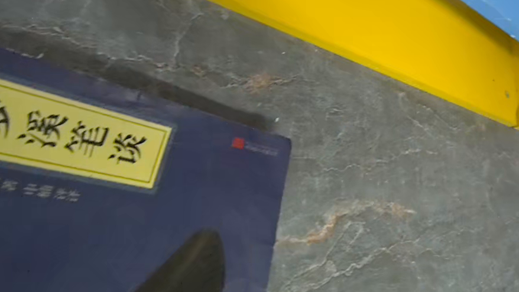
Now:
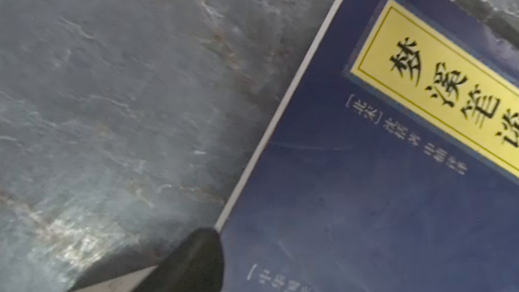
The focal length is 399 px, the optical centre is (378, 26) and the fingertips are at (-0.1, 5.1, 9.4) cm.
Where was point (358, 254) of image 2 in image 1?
out of view
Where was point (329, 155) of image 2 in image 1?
out of view
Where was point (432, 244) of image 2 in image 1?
[43, 274]
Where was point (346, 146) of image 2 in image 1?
out of view
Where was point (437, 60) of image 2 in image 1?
[29, 110]
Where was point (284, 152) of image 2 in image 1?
out of view
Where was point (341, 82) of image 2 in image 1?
out of view
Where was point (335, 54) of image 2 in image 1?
out of view
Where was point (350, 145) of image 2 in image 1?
out of view
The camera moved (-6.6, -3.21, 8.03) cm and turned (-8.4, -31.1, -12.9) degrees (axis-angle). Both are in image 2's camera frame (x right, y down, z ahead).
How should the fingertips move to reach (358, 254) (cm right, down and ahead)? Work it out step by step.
Same point in image 1: out of view, so can't triangulate
Estimated depth ~ 14.1 cm
Right of the camera ~ -0.7 cm
Down from the camera ~ 7.5 cm
Offset = (right, down, depth) - fingertips = (-0.7, 7.5, 14.1) - (-0.1, 5.1, 9.4) = (-0.6, 2.4, 4.7) cm
Between the fingers? no
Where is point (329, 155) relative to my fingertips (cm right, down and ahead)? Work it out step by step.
Same point in image 1: out of view, so can't triangulate
Estimated depth ~ 14.0 cm
Right of the camera ~ -1.7 cm
Down from the camera ~ 4.2 cm
Offset = (right, down, depth) - fingertips = (-1.7, 4.2, 14.0) - (-0.1, 5.1, 9.4) = (-1.6, -0.9, 4.6) cm
Between the fingers? no
